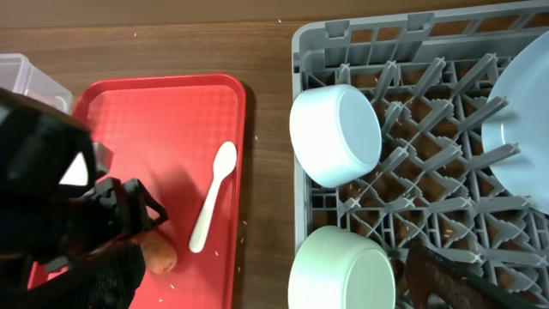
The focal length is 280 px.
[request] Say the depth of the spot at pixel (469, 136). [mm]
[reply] 361
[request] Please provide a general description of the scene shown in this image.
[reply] A grey dish rack stands on a brown wooden surface and holds pale-coloured dishes. To its left is a red tray with a white spoon and a rounded orange-brown object on it. Dark parts of a gripper are visible at the edges of the view.
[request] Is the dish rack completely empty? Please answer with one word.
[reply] No
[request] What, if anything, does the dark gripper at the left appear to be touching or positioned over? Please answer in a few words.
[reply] A rounded orange-brown object
